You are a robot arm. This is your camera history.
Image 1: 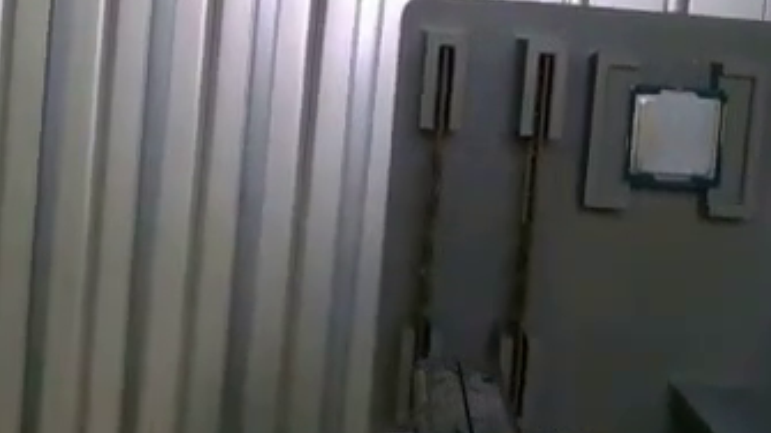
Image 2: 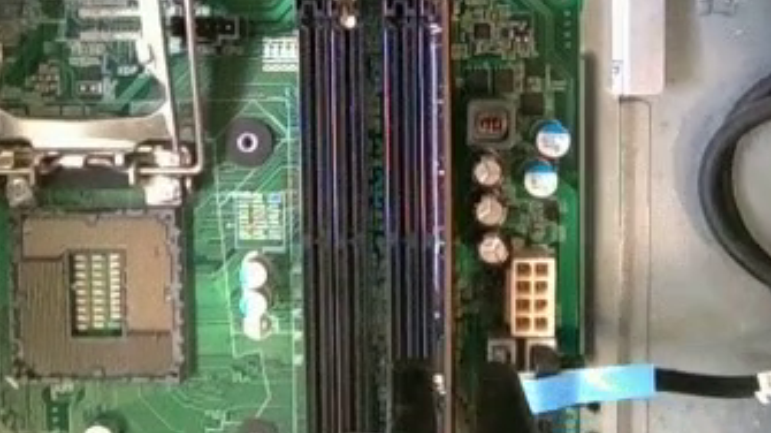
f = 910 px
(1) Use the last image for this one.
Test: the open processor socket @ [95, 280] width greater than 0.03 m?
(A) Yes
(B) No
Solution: A
